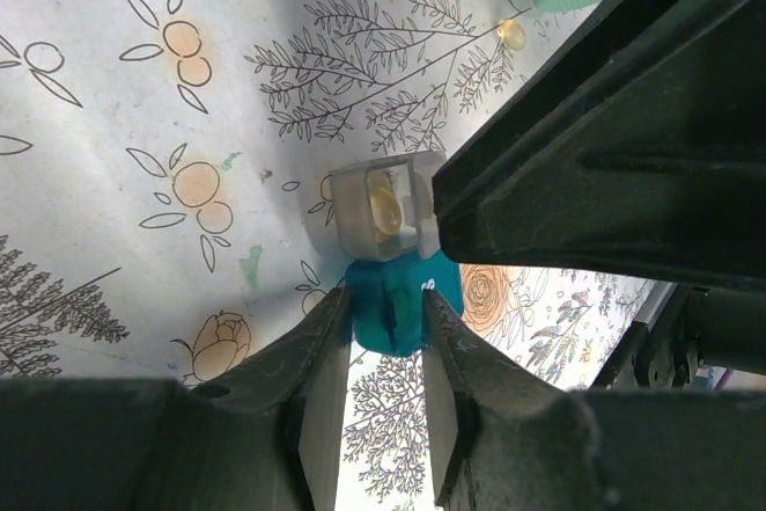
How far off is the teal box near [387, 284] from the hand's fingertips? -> 0.010 m
